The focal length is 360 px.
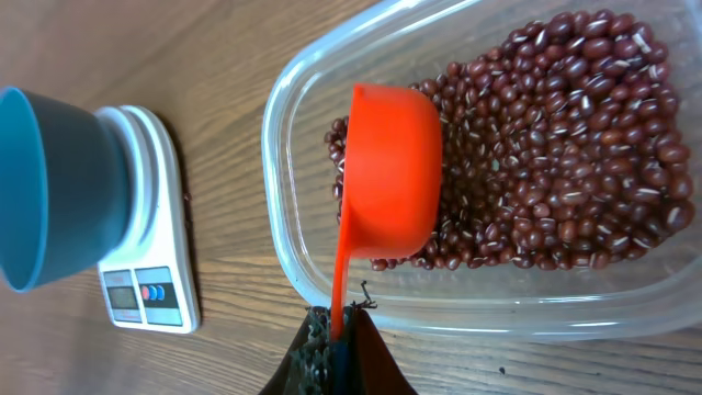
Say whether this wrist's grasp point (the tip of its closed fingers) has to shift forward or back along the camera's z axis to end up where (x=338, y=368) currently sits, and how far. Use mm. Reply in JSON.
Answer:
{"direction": "back", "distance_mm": 26}

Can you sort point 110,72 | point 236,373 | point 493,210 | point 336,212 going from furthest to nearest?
point 110,72 → point 236,373 → point 336,212 → point 493,210

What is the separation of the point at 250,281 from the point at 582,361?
0.22 m

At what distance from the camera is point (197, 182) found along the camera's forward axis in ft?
1.04

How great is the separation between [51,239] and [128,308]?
0.14 meters

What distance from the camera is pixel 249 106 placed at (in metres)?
0.28

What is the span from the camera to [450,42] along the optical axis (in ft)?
0.59

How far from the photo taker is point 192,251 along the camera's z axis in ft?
1.07

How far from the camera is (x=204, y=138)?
1.024ft

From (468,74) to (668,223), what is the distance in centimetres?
8.9

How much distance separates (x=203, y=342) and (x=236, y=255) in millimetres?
98

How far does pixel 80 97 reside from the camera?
0.47 metres

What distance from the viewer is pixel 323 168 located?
0.779 feet

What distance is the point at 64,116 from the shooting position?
27.0 centimetres

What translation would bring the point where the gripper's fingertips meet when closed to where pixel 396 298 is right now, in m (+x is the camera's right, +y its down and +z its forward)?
(0.029, 0.025, 0.114)

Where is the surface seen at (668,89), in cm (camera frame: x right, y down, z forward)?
(9.8, -3.3, 10.9)

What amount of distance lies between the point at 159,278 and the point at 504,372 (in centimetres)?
28.8

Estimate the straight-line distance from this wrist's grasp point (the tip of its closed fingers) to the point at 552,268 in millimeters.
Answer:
86

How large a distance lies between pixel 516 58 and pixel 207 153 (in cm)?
25.5

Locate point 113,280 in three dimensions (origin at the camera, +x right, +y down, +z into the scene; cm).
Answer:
(-24.7, 8.9, 37.2)

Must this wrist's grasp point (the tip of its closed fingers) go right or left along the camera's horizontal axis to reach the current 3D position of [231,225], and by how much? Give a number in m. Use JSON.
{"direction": "left", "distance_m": 0.095}

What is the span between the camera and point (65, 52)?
0.50 meters

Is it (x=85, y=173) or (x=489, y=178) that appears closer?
(x=489, y=178)

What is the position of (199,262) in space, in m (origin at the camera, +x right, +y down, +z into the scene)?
(-0.134, 0.060, 0.320)

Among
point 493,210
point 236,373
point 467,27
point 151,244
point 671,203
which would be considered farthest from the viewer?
point 151,244

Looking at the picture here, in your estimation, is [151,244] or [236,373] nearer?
[236,373]

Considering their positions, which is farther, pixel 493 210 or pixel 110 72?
pixel 110 72
